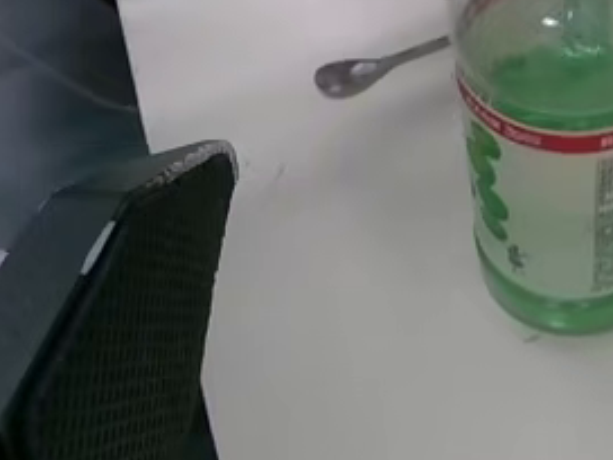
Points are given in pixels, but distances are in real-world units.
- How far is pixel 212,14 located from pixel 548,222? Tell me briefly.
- Roughly 8.4 inches.
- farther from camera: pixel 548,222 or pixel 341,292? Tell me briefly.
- Pixel 341,292 is further.
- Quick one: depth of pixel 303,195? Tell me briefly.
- I'd estimate 12.9 inches.
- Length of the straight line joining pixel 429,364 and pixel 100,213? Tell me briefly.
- The distance is about 8.5 inches.
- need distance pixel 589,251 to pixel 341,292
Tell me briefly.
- Around 3.6 inches.
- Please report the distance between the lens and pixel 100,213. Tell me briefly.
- 3.1 inches from the camera.
